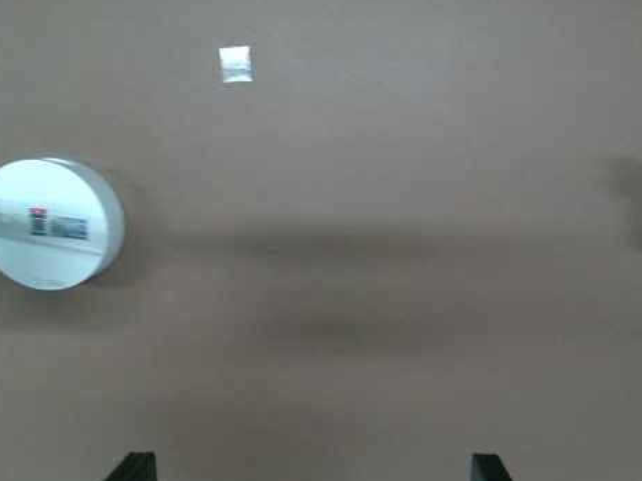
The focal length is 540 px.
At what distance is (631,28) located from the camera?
451 mm

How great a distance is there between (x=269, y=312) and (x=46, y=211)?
22.0cm

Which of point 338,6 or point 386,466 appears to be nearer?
point 338,6

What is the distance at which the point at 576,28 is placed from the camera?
1.490 feet

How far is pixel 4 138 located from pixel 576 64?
52.0 cm

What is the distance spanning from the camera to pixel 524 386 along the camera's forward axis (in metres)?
0.523

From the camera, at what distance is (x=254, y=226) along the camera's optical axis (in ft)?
1.671

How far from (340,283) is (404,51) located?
0.714ft

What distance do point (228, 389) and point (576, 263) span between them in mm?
366

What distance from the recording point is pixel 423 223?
0.498 metres

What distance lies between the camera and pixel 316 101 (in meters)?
0.483

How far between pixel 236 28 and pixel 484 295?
1.092 feet

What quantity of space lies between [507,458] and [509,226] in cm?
24.7

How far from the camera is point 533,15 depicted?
455 millimetres

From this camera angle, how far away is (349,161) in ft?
1.612

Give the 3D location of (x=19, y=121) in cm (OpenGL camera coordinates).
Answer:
(-27.5, 10.8, -50.4)

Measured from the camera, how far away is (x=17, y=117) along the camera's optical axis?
504 millimetres

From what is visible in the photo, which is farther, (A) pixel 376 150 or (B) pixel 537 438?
(B) pixel 537 438

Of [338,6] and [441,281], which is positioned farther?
[441,281]

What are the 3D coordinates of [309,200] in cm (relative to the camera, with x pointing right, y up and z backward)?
(-1.0, 3.7, -50.1)

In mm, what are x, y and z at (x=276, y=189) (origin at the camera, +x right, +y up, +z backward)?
(-41, 47, -501)
